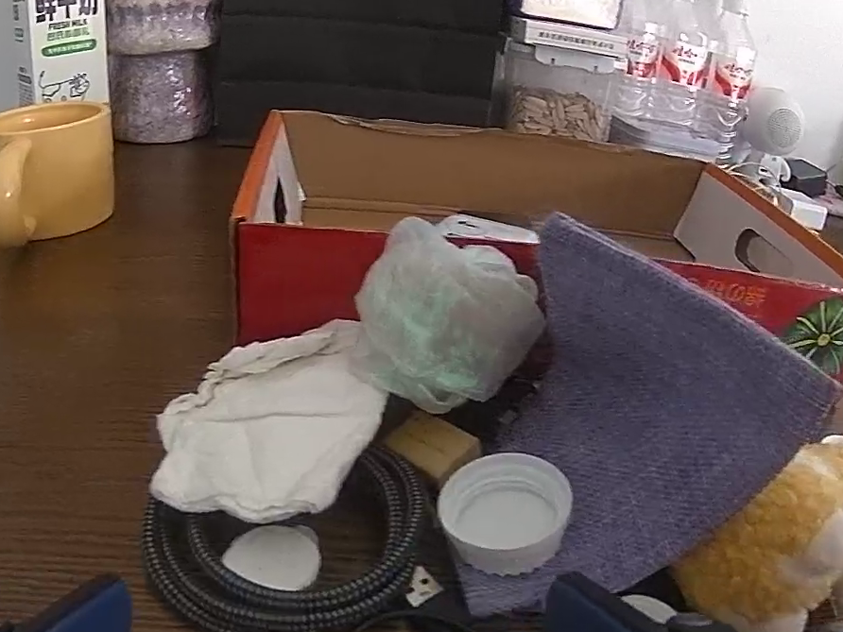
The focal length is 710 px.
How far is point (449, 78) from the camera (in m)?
0.60
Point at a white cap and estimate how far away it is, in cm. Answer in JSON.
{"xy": [504, 510], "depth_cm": 21.0}
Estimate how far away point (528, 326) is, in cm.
23.5
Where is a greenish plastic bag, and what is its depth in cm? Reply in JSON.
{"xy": [438, 316], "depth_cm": 23.1}
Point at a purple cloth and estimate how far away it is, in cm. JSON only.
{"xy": [656, 391], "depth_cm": 19.8}
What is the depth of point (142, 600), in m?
0.21
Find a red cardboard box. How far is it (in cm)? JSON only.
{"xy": [306, 249], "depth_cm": 27.2}
